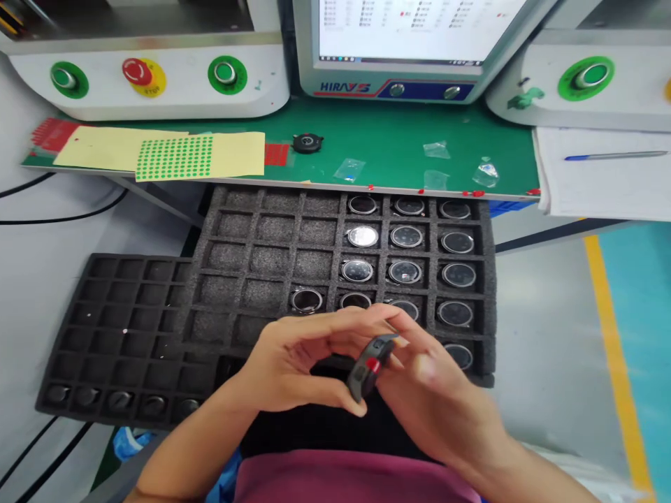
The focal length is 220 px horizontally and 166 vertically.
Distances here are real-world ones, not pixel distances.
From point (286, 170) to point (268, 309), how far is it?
28.5 centimetres

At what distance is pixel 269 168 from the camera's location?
34.1 centimetres

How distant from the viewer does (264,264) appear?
340 mm

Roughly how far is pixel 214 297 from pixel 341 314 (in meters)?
0.257

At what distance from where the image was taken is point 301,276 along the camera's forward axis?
33.6 centimetres

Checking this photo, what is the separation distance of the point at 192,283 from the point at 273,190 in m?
0.240

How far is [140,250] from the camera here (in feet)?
2.106

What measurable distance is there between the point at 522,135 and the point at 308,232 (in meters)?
0.383

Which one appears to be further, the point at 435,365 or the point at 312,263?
the point at 312,263

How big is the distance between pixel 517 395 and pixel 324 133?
1.362 metres

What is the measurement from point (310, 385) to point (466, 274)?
0.293m

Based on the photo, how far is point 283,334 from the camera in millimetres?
147

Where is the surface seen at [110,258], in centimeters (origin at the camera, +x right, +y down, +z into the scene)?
(-53.0, 2.3, 46.3)

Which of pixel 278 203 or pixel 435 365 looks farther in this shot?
pixel 278 203

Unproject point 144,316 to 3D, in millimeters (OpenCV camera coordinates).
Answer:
(-414, 187, 433)

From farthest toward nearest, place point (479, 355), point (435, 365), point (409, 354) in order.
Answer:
point (479, 355) > point (409, 354) > point (435, 365)

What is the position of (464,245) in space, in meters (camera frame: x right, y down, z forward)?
(0.181, -0.012, 0.347)

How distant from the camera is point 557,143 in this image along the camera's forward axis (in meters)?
0.374

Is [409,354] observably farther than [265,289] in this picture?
No

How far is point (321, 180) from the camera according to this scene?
1.105 ft

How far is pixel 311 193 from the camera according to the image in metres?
0.371

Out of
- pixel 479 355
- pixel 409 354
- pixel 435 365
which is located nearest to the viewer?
pixel 435 365

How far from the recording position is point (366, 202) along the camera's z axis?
1.187 ft
